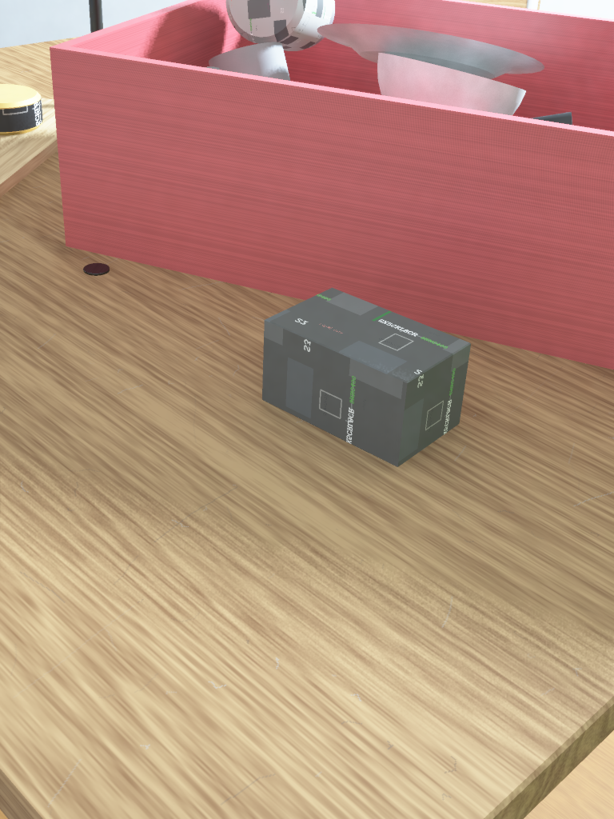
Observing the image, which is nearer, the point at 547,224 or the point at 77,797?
the point at 77,797

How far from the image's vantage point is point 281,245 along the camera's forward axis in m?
0.830

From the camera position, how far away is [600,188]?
711 mm

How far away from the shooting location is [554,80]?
1065mm

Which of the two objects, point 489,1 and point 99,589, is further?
point 489,1

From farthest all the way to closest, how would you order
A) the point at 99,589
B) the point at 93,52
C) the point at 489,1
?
the point at 489,1, the point at 93,52, the point at 99,589

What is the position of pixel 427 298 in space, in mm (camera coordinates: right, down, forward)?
(93, -86, 803)

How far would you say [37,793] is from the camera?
43.6 centimetres

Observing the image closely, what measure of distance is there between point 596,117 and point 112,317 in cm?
56.7

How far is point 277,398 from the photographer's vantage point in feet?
2.293

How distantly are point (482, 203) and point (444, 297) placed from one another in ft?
0.266

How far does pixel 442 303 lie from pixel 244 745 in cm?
43.0

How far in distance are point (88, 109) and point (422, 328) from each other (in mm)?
355

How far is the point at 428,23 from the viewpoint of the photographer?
108.7 cm

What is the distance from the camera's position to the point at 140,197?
86.1 cm

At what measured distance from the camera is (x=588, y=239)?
0.731 meters

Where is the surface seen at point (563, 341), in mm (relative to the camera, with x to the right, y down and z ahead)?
(191, -51, 776)

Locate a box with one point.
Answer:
(364, 373)
